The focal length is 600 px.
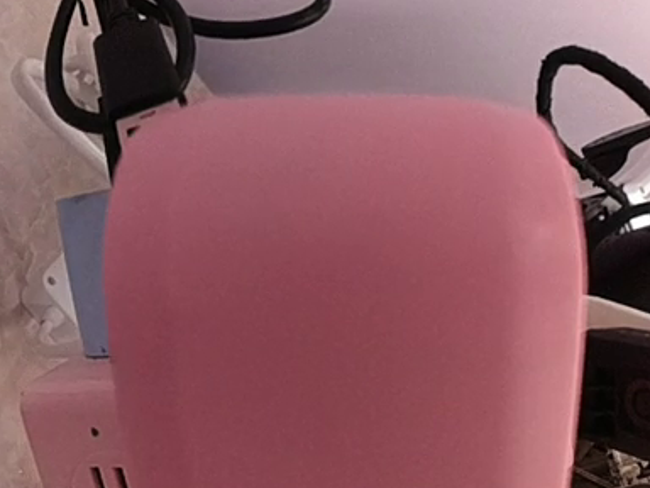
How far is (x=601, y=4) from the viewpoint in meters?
0.643

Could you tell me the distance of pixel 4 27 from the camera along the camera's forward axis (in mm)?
431

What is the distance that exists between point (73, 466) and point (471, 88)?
2.354ft

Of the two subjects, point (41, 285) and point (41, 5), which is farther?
point (41, 5)

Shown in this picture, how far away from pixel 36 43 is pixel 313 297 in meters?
0.521

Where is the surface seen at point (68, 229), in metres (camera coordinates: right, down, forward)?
(-0.067, -0.005, 0.148)

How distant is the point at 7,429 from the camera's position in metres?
0.310

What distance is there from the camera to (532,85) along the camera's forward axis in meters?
0.727

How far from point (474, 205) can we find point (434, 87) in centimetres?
74.5

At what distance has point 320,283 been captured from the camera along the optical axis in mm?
41

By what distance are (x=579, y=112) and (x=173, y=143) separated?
805 mm

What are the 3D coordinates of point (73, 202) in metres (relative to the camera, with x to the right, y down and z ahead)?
(-0.066, -0.012, 0.148)

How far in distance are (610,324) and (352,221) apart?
0.159 meters

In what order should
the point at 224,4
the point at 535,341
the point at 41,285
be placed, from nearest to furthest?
the point at 535,341
the point at 41,285
the point at 224,4

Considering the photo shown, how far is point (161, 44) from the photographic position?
0.145 metres

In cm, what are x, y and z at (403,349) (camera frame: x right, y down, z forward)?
(0.6, 0.7, 4.1)

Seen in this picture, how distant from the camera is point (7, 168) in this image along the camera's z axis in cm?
39.0

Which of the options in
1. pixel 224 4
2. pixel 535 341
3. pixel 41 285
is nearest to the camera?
pixel 535 341

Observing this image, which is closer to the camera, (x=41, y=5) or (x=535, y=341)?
(x=535, y=341)

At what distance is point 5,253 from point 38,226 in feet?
0.129

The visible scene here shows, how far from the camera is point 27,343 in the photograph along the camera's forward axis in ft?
1.148

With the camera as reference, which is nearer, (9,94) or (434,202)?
(434,202)

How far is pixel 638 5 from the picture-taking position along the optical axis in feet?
2.077
